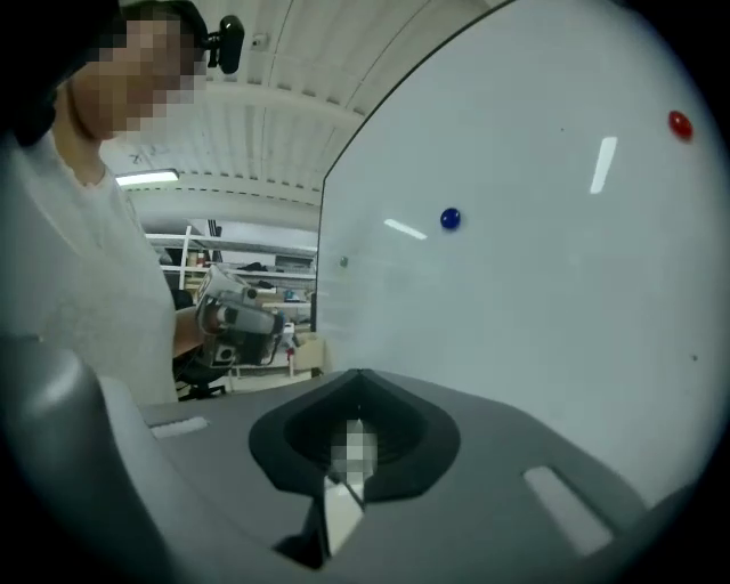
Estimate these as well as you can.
How far from the camera would you say the blue magnet at (x=449, y=219) is?
[A] 0.117 m
[B] 0.199 m
Answer: B
Work out how far the spot at pixel (x=516, y=220) is from the camera's viewpoint.
[A] 0.137 m
[B] 0.075 m
Answer: A
From the camera, how far is the spot at pixel (x=326, y=331)?
[A] 0.566 m
[B] 0.322 m
Answer: A
Find out if the spot at pixel (x=335, y=324) is farther than 0.2 m from the camera
[A] Yes
[B] No
Answer: A
Give me the range from the camera to the spot at pixel (x=374, y=338).
[A] 0.202 m
[B] 0.073 m
[C] 0.336 m
[D] 0.122 m
Answer: C
